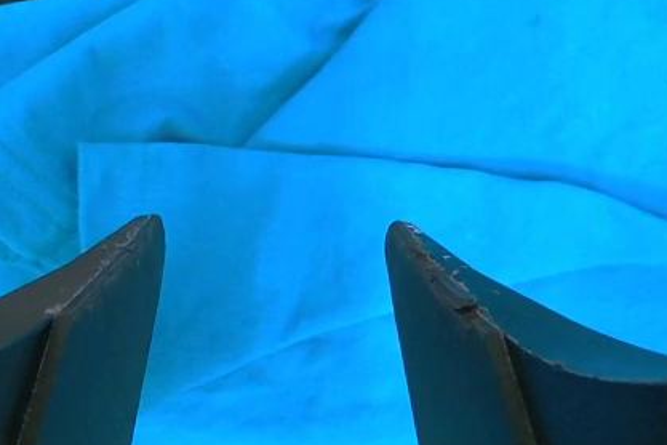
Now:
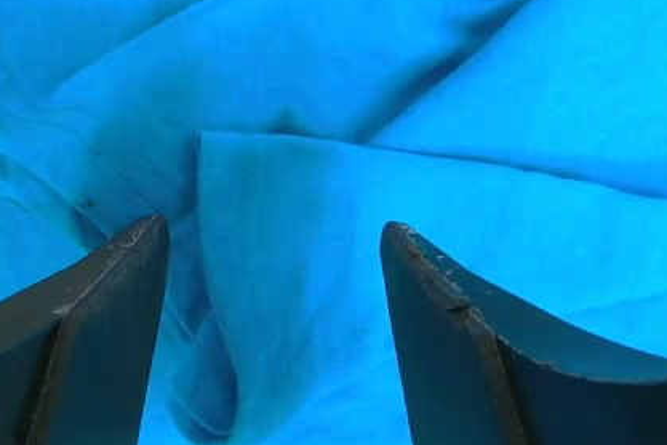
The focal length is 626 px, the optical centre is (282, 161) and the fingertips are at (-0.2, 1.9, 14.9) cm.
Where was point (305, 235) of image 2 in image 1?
[191, 233]
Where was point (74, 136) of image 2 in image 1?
out of view
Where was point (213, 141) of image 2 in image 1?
[91, 152]
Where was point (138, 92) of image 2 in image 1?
[36, 112]
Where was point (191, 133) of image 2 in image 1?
[72, 146]
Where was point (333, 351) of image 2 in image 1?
[221, 336]
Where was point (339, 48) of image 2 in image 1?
[218, 61]
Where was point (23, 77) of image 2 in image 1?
out of view
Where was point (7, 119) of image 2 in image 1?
out of view
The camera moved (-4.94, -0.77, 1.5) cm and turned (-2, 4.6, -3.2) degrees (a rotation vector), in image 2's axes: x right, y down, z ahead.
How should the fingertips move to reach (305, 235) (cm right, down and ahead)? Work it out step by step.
In image 1: (191, 233)
Lens distortion: small
Corrected for the turn = (191, 233) rotated by (2, -4.6, 3.2) degrees = (136, 205)
Parallax in x = 136 − 305 = -169 px
Pixels from centre = 136 − 282 = -146 px
Depth = (focal length × move right − pixels from centre × move ahead) / parallax = (626 × (-4.94) − (-146) × 1.5) / (-169) = (-3092.44 − (-219)) / (-169) = -2873.44 / (-169) = 17.0 cm
Right of the camera = (x − centre x) × depth / focal length = (305 − 282) × 17.0 / 626 = 0.6 cm
Down from the camera = (y − centre y) × depth / focal length = (235 − 161) × 17.0 / 626 = 2.0 cm
From the fingertips = (right, down, depth) − fingertips = (0.6, 2.0, 17.0) − (-0.2, 1.9, 14.9) = (0.8, 0.1, 2.1) cm
Between the fingers? maybe
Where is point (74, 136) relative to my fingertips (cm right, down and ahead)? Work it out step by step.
In image 1: out of view, so can't triangulate
Depth ≈ 16.0 cm
Right of the camera = (x − centre x) × depth / focal length = (74 − 282) × 16.0 / 626 = -5.3 cm
Down from the camera = (y − centre y) × depth / focal length = (136 − 161) × 16.0 / 626 = -0.6 cm
From the fingertips = (right, down, depth) − fingertips = (-5.3, -0.6, 16.0) − (-0.2, 1.9, 14.9) = (-5.1, -2.5, 1.1) cm
Between the fingers? no
